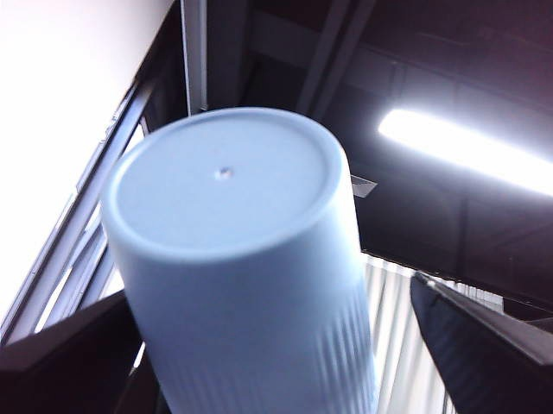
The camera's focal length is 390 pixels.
Prompt: Report fingertip-to-pale blue cup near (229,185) range. Report lengths in metres.
Response: 0.057 meters

